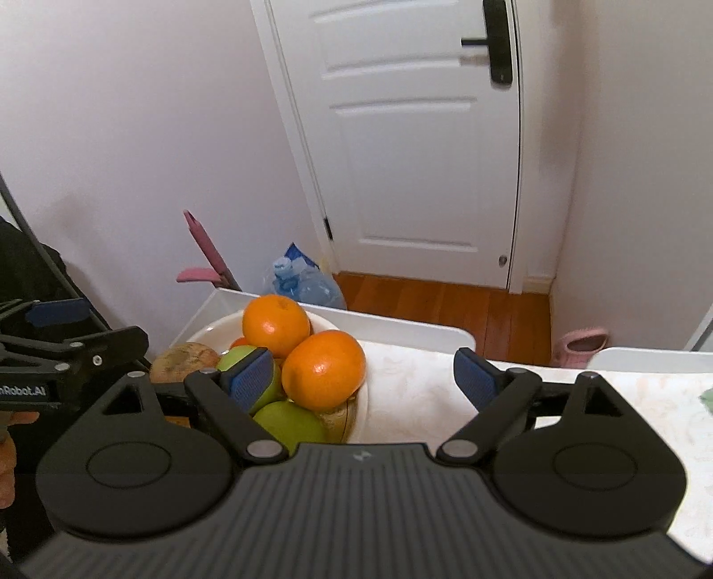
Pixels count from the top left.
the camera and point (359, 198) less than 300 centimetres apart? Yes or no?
Yes.
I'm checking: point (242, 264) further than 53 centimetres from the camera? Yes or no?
Yes.
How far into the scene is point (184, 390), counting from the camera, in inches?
Around 3.2 inches.
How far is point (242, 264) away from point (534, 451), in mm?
Around 1083 millimetres.
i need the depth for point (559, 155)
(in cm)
Around 86.7 centimetres.
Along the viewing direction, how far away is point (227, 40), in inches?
Around 31.1 inches.
